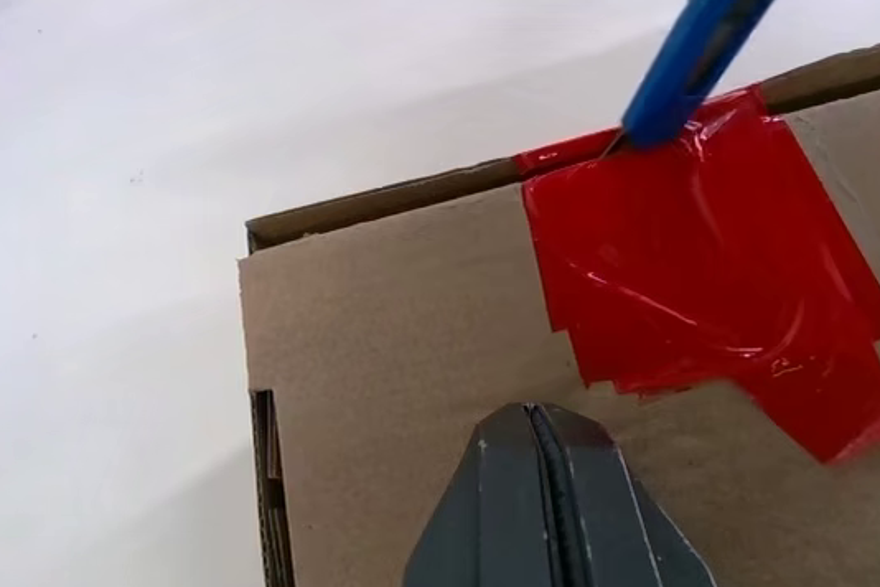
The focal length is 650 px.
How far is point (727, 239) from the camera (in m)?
0.106
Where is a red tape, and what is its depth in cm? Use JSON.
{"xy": [709, 274], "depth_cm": 10.5}
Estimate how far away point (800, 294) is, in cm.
10.2
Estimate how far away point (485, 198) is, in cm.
11.4
